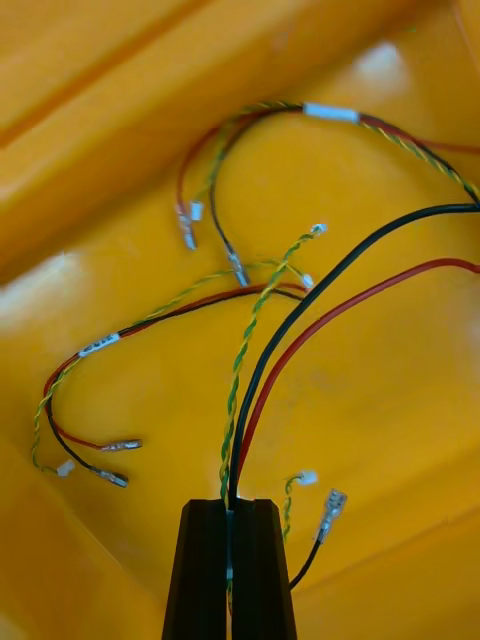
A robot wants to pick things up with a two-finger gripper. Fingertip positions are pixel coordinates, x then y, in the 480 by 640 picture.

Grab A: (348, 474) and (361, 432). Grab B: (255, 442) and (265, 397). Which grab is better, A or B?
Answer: B

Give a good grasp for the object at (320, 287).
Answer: [[236, 408], [320, 263]]

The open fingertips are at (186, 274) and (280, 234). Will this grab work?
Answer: Yes

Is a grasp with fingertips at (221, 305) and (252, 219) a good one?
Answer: No

